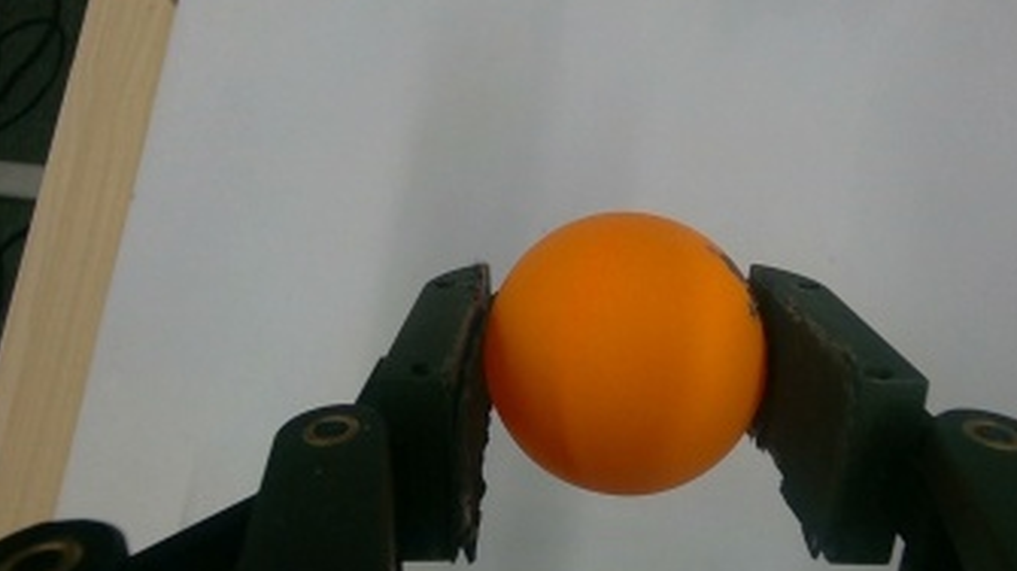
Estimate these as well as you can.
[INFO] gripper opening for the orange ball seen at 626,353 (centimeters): 3.5
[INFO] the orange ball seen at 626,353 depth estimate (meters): 0.076
